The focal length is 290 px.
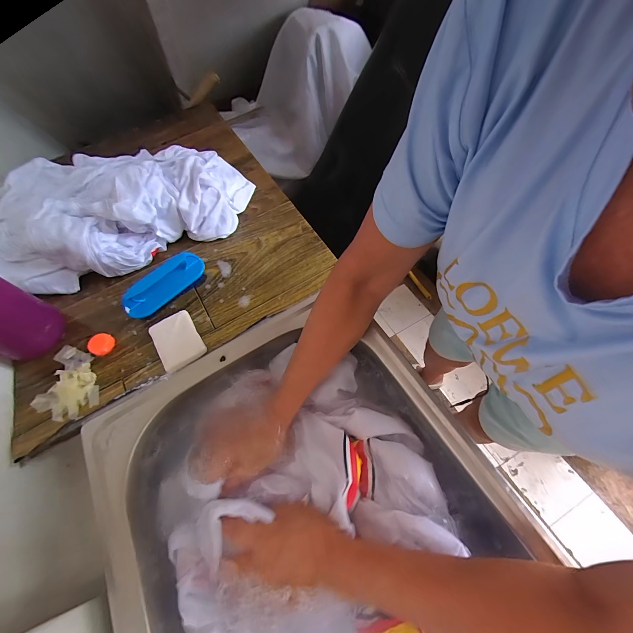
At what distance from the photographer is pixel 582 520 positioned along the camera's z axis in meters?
0.911

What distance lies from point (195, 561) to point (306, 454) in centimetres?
16.1

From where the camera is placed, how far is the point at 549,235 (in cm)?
16.1

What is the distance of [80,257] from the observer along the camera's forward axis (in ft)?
1.409

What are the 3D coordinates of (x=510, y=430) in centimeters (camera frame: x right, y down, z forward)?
(36.6, 21.6, 53.8)

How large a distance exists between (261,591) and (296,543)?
0.170 feet

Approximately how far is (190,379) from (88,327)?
0.656 feet

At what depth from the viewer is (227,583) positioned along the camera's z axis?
293 millimetres

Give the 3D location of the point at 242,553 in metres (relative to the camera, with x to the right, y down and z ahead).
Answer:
(-0.080, 0.256, 0.308)

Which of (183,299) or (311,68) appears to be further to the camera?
(311,68)

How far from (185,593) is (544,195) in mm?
462

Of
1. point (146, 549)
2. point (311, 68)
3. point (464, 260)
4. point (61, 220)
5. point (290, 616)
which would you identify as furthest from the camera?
point (311, 68)

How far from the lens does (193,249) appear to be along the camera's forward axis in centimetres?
49.3

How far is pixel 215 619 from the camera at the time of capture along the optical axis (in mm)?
282

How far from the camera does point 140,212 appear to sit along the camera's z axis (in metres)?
0.441

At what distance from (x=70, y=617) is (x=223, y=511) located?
150mm

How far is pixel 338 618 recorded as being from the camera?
287 millimetres

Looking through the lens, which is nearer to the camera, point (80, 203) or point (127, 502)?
point (127, 502)

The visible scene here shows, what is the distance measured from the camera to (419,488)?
12.83 inches

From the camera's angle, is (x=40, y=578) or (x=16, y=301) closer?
(x=40, y=578)

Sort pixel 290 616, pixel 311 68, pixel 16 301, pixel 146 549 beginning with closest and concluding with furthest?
pixel 290 616 → pixel 146 549 → pixel 16 301 → pixel 311 68

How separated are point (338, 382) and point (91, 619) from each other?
34.7 cm

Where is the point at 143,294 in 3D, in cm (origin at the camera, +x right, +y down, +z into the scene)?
(-25.2, -3.3, 41.5)
